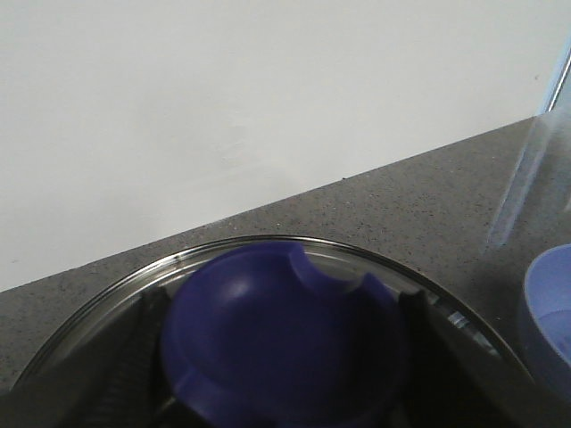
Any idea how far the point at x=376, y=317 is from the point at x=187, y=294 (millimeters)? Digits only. 50
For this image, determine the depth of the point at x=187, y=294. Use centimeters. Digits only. 11.6
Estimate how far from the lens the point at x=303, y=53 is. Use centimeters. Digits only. 38.9
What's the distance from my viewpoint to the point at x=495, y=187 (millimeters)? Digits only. 519
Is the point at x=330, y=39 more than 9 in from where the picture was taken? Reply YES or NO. YES
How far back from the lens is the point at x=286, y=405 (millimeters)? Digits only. 103
